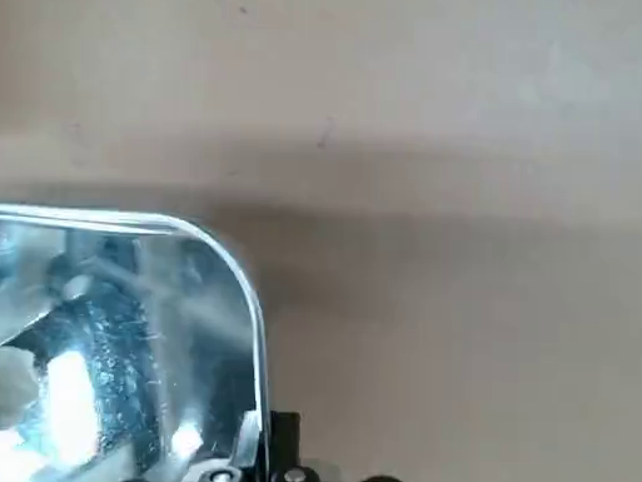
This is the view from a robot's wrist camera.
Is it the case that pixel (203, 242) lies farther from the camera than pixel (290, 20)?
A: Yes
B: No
B
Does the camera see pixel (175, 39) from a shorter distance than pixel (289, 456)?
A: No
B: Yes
A
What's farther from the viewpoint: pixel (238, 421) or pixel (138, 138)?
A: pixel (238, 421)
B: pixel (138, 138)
B
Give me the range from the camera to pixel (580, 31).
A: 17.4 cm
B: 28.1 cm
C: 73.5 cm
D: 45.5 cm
B
